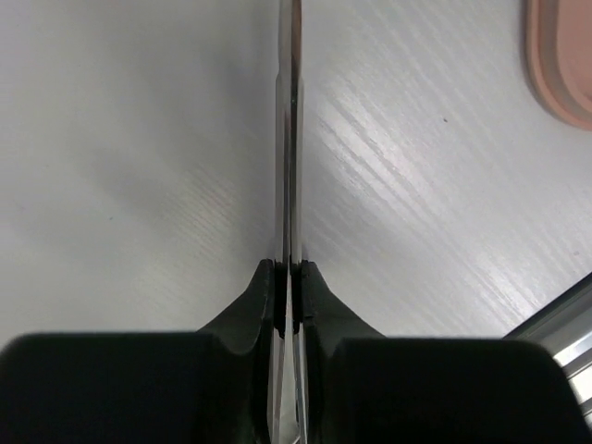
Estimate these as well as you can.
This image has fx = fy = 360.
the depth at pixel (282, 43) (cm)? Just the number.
12.4
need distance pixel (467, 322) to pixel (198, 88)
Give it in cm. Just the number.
15.5
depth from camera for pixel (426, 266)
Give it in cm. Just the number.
15.8
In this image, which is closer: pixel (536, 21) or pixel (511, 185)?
pixel (536, 21)
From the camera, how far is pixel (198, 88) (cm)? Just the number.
12.8
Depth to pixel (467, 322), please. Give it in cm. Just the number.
17.0
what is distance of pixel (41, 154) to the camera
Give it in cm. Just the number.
13.3
